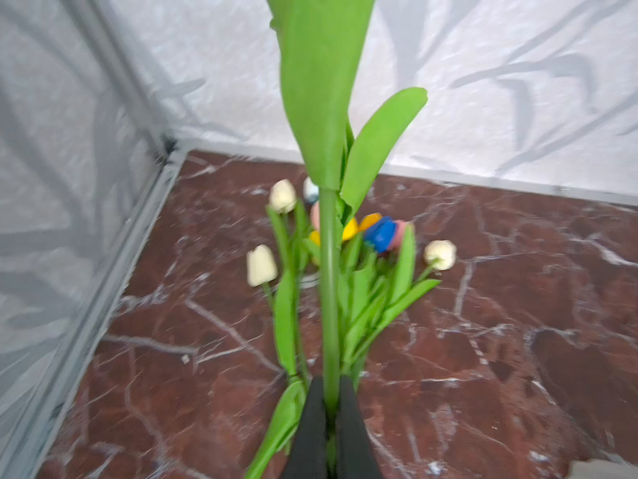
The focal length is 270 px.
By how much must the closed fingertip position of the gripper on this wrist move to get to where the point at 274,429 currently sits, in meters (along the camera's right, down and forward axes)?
(-0.046, 0.117, 0.163)

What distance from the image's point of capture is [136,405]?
0.283 m

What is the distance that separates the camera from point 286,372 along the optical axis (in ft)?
0.981

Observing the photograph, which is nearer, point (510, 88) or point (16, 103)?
point (16, 103)

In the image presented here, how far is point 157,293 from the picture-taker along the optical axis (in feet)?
1.108

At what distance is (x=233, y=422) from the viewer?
0.277m

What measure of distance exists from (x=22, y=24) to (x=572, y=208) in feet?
2.444

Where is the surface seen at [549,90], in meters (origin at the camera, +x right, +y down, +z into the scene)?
(0.314, -0.189, 0.346)

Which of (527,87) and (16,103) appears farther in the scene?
(527,87)

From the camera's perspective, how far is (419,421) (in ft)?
0.923

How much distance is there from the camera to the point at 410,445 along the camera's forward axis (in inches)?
10.68

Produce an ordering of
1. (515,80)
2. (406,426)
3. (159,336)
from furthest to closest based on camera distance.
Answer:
1. (515,80)
2. (159,336)
3. (406,426)

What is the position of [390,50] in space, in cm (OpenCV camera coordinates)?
(9.2, -22.3, 33.3)

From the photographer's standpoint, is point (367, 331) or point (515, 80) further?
point (515, 80)

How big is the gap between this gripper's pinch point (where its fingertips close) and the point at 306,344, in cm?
23.0

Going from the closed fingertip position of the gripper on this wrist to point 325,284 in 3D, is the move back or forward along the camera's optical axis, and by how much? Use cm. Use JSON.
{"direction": "back", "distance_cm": 1.9}

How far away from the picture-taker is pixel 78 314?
374 mm

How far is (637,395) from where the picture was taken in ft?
0.972

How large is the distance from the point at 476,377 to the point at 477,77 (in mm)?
355

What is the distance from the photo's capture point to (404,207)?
0.412m

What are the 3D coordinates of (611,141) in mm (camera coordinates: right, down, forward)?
(457, -143, 392)

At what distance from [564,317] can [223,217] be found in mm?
481

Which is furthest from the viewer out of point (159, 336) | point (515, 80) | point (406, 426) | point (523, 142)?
point (523, 142)

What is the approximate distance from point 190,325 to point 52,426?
0.489ft

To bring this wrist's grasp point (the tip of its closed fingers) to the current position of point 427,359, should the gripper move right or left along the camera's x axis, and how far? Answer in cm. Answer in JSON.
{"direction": "right", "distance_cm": 12.4}

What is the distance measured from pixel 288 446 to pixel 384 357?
0.130m

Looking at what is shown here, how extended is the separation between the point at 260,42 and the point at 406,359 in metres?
0.408
